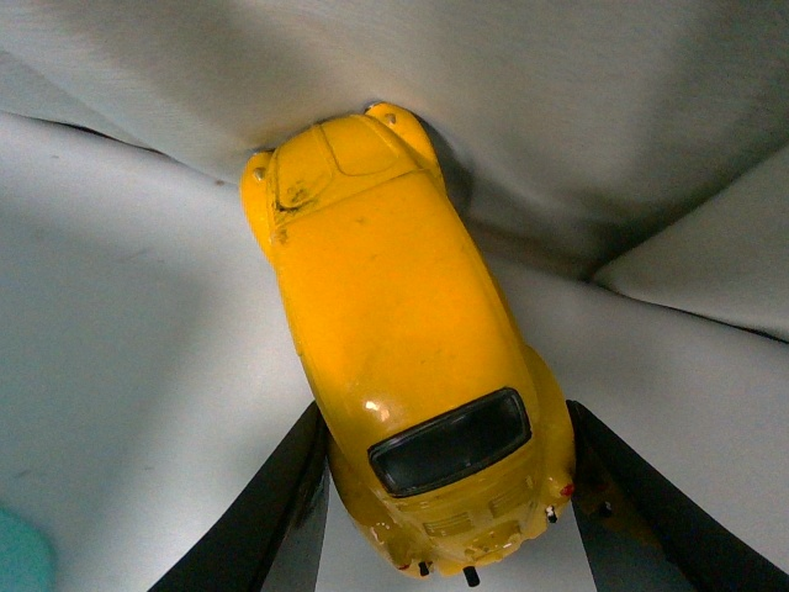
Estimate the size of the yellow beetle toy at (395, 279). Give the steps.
Real size ≈ 8.3 cm
Edge pixels: (341, 117), (490, 563)
Apparent size = √((490 - 341)² + (563 - 117)²) = 470 px
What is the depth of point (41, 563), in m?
0.12
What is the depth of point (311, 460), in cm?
7.6
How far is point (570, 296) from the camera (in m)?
0.13
